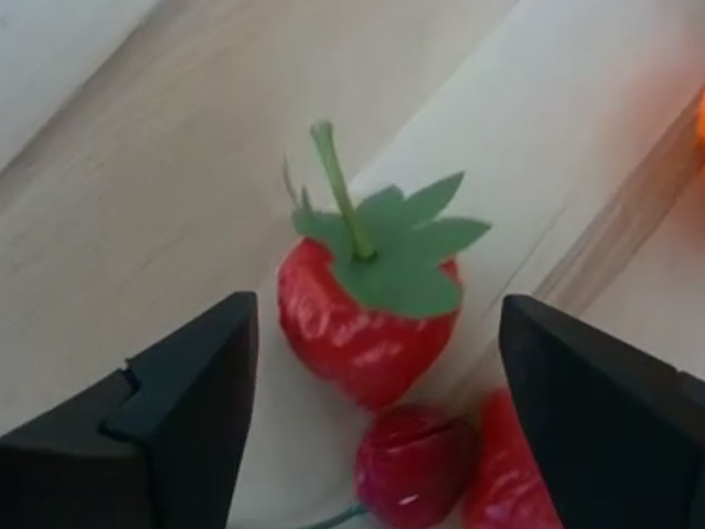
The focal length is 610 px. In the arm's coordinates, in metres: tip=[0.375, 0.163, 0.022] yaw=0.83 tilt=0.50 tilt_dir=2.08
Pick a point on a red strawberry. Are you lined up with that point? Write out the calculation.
Red strawberry: pixel (367, 316)
Where the gripper would land: (382, 319)
Offset right in the picture ≈ -0.005 m
Offset up in the picture ≈ 0.001 m
Picture right, in the arm's axes = (cos(yaw), sin(yaw)) = (cos(0.83), sin(0.83)) = (0.675, 0.738)
Picture up, in the arm's axes = (-sin(yaw), cos(yaw)) = (-0.738, 0.675)
Move = offset right · picture right + offset up · picture up = -0.005 · (0.675, 0.738) + 0.001 · (-0.738, 0.675) = (-0.004, -0.003) m
Target = tip + move = (0.375, 0.163) + (-0.004, -0.003) = (0.371, 0.160) m
Distance to move = √((-0.004)² + (-0.003)²) = 0.005 m
Lined up (within 0.02 m)? 0.005 < 0.02, so yes
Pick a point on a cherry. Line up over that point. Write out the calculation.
Cherry: pixel (406, 468)
Where the gripper would land: (382, 319)
Offset right in the picture ≈ 0.004 m
Offset up in the picture ≈ -0.025 m
Picture right, in the arm's axes = (cos(yaw), sin(yaw)) = (cos(0.83), sin(0.83)) = (0.675, 0.738)
Picture up, in the arm's axes = (-sin(yaw), cos(yaw)) = (-0.738, 0.675)
Move = offset right · picture right + offset up · picture up = 0.004 · (0.675, 0.738) + (-0.025) · (-0.738, 0.675) = (0.021, -0.014) m
Target = tip + move = (0.375, 0.163) + (0.021, -0.014) = (0.396, 0.149) m
Distance to move = √(0.021² + (-0.014)²) = 0.025 m
Already lined up (within 0.02 m)? 0.025 ≥ 0.02, so no
